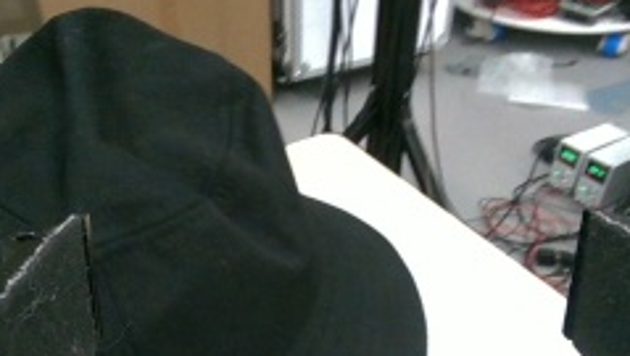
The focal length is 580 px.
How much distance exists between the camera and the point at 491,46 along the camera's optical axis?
9.389 ft

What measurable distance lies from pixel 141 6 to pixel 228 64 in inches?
68.65

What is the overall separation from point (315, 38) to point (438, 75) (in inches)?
26.17

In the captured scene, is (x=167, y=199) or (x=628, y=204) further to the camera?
(x=628, y=204)

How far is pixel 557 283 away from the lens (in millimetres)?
1471

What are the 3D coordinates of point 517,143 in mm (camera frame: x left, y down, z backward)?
(-710, -117, -2088)

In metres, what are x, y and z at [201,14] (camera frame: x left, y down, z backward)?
(0.387, -0.552, -1.958)

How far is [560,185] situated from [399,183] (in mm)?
1311

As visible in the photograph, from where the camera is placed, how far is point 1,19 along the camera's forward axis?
225.1cm

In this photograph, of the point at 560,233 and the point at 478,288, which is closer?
the point at 478,288

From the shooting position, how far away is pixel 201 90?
24.9 centimetres

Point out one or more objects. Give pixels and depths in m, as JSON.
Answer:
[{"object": "hat", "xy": [148, 191], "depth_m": 0.192}]

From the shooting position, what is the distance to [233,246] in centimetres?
20.4

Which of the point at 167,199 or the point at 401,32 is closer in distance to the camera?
the point at 167,199

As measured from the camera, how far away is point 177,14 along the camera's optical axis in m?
1.92

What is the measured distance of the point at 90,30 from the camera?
226 millimetres

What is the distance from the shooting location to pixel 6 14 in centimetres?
225.6

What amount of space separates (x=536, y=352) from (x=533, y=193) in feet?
4.71
